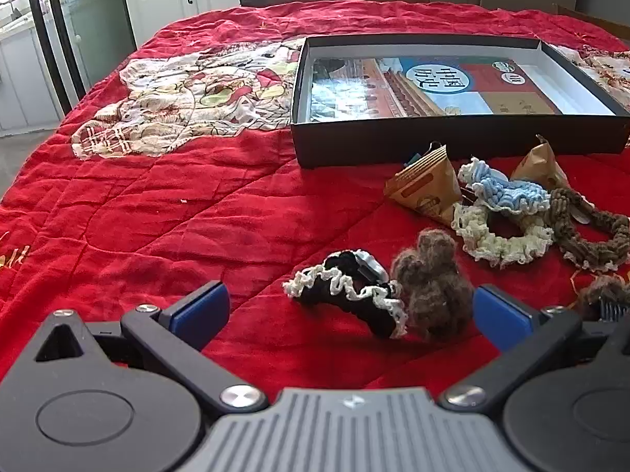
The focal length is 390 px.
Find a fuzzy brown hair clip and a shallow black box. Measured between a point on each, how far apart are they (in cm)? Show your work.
Fuzzy brown hair clip: pixel (435, 291), depth ≈ 16.7 cm
Shallow black box: pixel (463, 143), depth ≈ 30.2 cm
Offset in the image plane ≈ 9.9 cm
Depth offset = 30.2 − 16.7 = 13.5 cm
Distance = √(offset in the image plane² + depth offset²) = √(9.9² + 13.5²) = 16.7 cm
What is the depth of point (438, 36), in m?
0.452
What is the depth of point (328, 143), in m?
0.293
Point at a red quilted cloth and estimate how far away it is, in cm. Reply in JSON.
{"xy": [152, 215], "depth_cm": 26.9}
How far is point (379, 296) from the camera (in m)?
0.177
